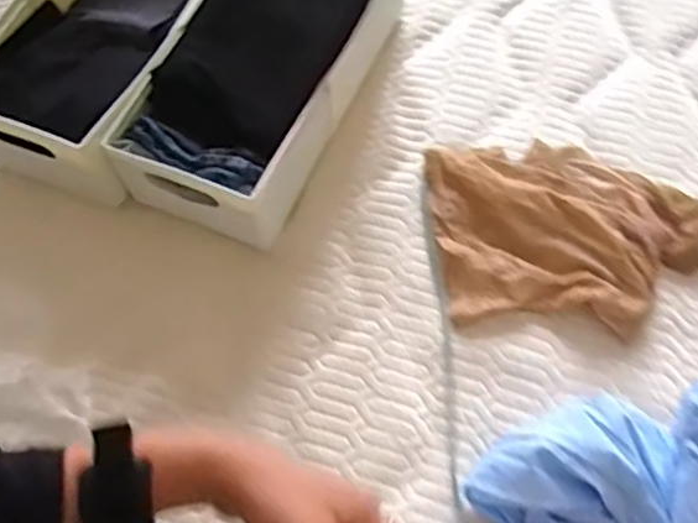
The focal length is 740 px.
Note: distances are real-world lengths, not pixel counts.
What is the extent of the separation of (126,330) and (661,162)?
27.73 inches

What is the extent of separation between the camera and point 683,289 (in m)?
0.879

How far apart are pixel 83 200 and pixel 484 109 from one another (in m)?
0.531

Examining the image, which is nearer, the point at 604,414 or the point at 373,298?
the point at 604,414

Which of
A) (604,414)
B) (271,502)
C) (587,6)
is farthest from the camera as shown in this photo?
(587,6)

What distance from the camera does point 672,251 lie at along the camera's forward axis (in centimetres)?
88.8

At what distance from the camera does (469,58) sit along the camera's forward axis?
1.023 m

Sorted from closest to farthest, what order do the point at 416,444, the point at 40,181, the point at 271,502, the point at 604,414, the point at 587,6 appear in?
the point at 271,502 < the point at 604,414 < the point at 416,444 < the point at 40,181 < the point at 587,6

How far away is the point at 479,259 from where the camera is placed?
0.875 m

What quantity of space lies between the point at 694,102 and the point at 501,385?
47.6cm

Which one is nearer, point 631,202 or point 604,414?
point 604,414

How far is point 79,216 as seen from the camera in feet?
3.029

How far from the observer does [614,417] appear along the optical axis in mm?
737

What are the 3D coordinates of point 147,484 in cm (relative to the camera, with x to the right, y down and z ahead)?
(-10.6, 11.7, 39.9)

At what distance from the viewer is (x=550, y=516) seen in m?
0.737

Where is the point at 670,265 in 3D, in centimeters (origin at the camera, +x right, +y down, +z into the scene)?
(38.0, 0.4, 88.6)

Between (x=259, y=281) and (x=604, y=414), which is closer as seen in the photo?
(x=604, y=414)

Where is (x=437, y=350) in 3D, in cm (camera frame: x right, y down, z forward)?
(10.1, 10.1, 85.8)

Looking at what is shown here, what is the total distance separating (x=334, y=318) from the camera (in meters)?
0.884

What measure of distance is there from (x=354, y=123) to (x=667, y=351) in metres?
0.469

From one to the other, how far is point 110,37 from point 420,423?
2.041 feet

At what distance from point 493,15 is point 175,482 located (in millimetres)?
867

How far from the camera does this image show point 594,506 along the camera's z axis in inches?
28.66
